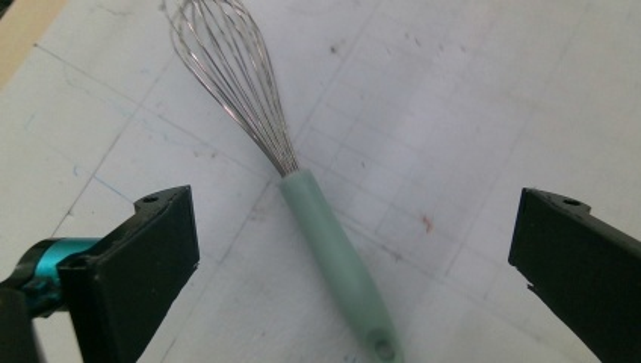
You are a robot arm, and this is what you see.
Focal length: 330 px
Using depth, how far is the whisk at (333, 251) from the surface at (219, 168)?
[A] 20.0 cm
[B] 40.7 cm
[C] 9.9 cm
[C]
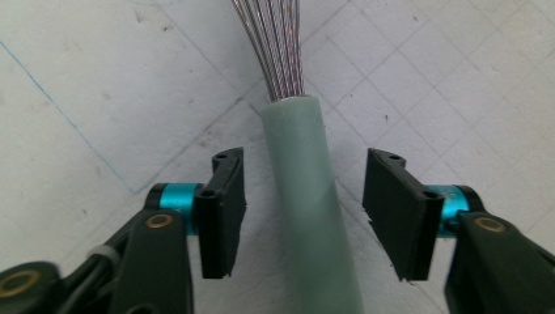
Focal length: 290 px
Using depth, how far is the pale green handle at (301, 162) from the surface at (418, 64)?
[A] 13.3 cm
[B] 7.4 cm
[B]
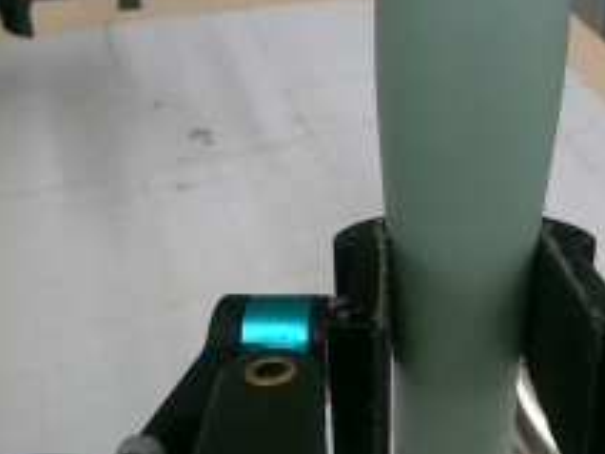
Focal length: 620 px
Using depth, how far is the surface at (229, 209) from the mint-green handle at (469, 164)?
[A] 163.6 cm
[B] 35.3 cm
[C] 352.0 cm
[D] 76.0 cm
[B]
